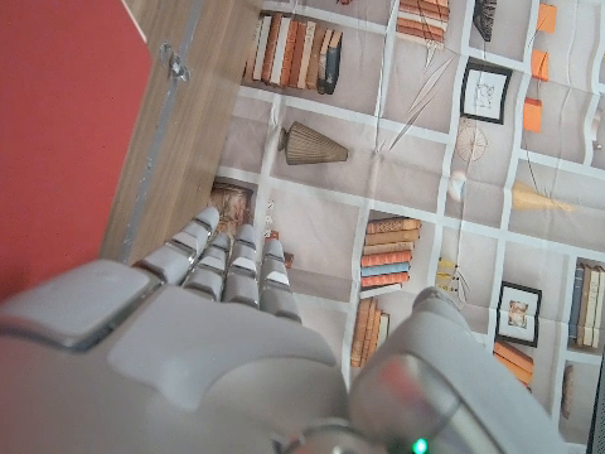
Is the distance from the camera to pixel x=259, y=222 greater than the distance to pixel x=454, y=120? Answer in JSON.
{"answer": false}
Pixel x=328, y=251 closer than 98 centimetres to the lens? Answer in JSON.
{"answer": true}
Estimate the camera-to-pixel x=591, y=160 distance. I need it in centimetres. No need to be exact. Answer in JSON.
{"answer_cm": 64}
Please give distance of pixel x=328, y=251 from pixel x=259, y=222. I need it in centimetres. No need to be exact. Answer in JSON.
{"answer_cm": 14}
